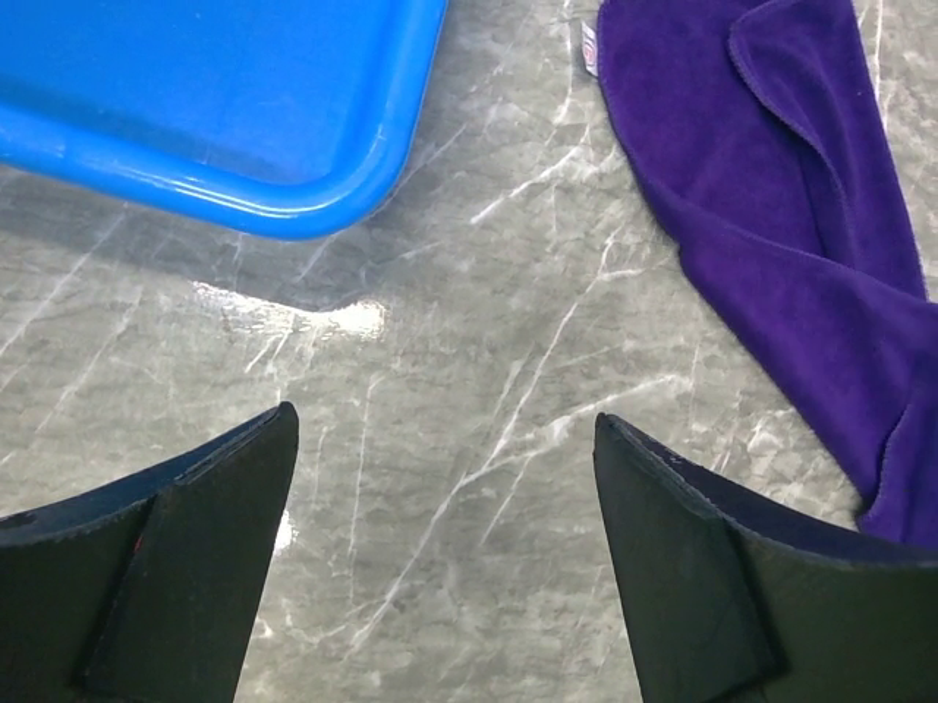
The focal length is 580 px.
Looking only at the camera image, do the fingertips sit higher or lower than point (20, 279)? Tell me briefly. In the camera image, the fingertips appear lower than point (20, 279).
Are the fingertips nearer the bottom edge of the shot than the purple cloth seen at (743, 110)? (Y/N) Y.
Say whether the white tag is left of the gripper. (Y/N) N
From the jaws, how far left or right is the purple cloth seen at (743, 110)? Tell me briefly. Roughly 0.180 m to the right.
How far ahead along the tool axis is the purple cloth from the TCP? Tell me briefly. Around 0.275 m to go.
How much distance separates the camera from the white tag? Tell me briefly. About 0.350 m from the camera.
